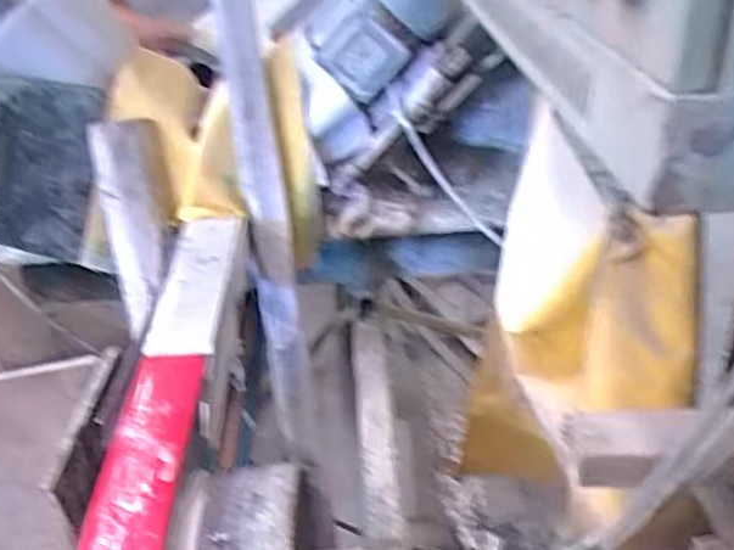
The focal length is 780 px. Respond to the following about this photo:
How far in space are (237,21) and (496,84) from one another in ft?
1.221

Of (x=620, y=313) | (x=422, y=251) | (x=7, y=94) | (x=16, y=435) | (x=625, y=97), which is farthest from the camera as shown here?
(x=422, y=251)

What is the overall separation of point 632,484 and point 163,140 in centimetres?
69.7

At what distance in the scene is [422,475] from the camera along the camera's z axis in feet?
5.274

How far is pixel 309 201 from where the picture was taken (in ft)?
3.548

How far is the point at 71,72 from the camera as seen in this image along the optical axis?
3.249 ft

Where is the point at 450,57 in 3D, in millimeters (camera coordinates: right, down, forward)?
(107, -276, 991)

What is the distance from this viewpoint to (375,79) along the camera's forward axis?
0.969 metres

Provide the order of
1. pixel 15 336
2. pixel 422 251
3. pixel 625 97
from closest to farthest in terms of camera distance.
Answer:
pixel 625 97 < pixel 422 251 < pixel 15 336

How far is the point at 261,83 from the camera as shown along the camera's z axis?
103.2 centimetres

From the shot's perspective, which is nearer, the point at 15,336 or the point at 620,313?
the point at 620,313

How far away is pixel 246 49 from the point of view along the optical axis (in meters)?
1.033

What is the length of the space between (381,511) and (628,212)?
493 millimetres

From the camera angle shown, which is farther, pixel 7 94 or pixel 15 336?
pixel 15 336

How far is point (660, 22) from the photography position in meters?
0.287

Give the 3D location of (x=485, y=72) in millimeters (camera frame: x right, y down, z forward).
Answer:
(166, -285, 1098)

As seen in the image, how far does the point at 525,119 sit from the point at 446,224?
205 mm

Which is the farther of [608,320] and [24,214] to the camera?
[24,214]

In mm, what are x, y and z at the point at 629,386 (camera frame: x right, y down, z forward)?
(266, 113, 792)

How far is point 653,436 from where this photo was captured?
0.684 m

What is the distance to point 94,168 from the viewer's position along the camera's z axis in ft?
3.286

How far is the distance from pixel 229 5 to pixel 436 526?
0.997 metres

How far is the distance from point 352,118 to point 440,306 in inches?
38.03
